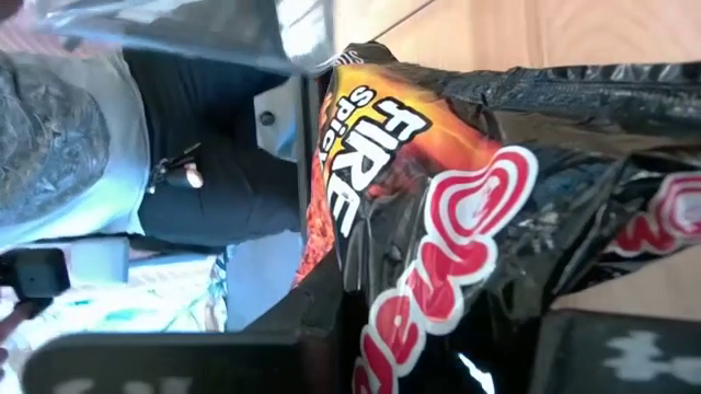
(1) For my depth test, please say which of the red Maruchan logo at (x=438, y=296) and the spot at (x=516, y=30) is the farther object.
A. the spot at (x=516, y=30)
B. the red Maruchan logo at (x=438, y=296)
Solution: A
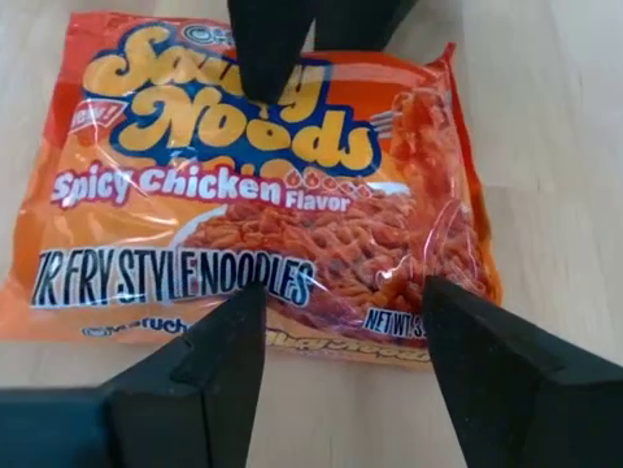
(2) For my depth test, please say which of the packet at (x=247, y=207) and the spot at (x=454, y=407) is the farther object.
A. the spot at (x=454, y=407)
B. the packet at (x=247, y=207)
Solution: B
